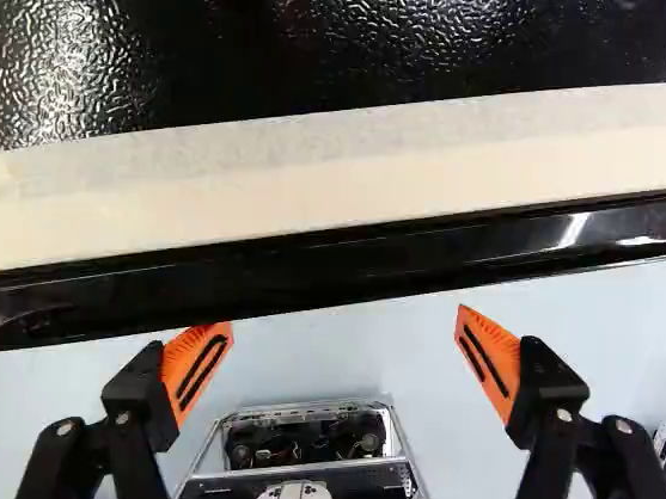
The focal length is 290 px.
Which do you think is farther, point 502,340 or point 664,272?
point 664,272

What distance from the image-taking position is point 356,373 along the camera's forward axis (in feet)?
3.162

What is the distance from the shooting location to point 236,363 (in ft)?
3.096

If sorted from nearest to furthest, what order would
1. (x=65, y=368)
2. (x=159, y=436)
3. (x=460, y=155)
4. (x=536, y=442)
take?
(x=536, y=442) → (x=159, y=436) → (x=460, y=155) → (x=65, y=368)

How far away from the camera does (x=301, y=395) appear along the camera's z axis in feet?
3.154

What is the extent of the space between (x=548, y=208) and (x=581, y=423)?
95mm

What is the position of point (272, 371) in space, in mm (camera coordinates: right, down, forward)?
(-201, 407, 950)

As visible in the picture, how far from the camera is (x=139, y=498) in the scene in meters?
0.081

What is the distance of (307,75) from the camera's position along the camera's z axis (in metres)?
0.133

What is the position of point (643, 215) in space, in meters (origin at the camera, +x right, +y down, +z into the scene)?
(0.163, -0.018, 0.142)

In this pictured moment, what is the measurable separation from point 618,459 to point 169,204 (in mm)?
197

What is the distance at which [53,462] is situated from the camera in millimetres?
90

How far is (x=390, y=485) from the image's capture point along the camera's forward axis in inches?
25.54

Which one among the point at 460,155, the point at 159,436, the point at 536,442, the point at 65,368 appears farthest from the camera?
the point at 65,368

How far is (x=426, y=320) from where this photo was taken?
0.962 m

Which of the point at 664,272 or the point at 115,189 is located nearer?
the point at 115,189

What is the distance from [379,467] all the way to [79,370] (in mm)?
964

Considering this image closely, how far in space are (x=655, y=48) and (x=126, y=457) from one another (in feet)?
0.932

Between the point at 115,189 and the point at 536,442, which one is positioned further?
the point at 115,189

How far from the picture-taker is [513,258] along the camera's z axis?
0.477ft

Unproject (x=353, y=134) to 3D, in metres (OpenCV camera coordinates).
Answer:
(0.010, -0.054, 0.135)

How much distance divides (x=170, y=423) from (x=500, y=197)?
180 millimetres

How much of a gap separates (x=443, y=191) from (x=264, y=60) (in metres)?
0.104
